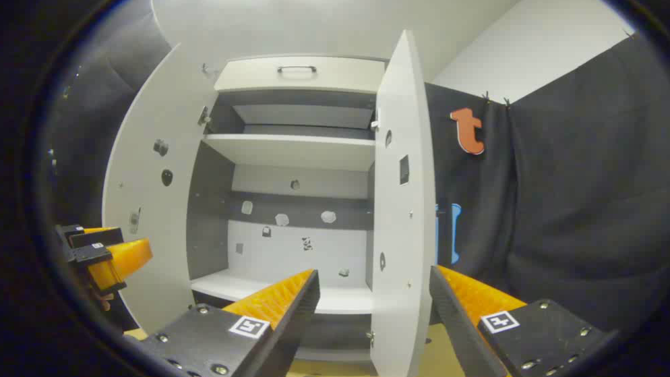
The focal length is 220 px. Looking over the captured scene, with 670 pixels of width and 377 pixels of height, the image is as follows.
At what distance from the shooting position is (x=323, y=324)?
625 mm

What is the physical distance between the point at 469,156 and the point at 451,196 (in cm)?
24.8

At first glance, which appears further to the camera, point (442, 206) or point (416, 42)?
point (416, 42)

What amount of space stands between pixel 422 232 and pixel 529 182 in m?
1.013

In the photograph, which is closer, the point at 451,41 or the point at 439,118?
the point at 439,118

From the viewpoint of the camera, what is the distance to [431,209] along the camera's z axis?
0.678ft

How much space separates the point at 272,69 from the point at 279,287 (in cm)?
62.6

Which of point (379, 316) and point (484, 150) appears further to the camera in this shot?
point (484, 150)

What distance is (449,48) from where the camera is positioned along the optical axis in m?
1.479

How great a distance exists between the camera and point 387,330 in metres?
0.280

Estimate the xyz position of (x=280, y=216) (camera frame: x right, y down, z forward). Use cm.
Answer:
(-19.2, 10.9, 73.7)

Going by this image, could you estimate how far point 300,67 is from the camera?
0.514 m

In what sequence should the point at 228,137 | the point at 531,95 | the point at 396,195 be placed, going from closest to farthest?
the point at 396,195, the point at 228,137, the point at 531,95

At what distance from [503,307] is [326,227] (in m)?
0.679

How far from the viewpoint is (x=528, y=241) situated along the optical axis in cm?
68.4

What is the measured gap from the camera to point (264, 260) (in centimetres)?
70.7

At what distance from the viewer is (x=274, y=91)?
532 millimetres

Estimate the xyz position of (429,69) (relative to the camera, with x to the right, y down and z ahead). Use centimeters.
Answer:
(99.0, -150.9, 189.4)

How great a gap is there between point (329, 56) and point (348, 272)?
808 mm

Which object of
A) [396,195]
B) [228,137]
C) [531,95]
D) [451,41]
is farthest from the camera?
[451,41]

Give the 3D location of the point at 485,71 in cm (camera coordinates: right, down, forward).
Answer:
(115.1, -107.2, 115.9)

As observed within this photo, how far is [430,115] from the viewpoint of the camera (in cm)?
87.7

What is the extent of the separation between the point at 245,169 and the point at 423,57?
83.26 inches
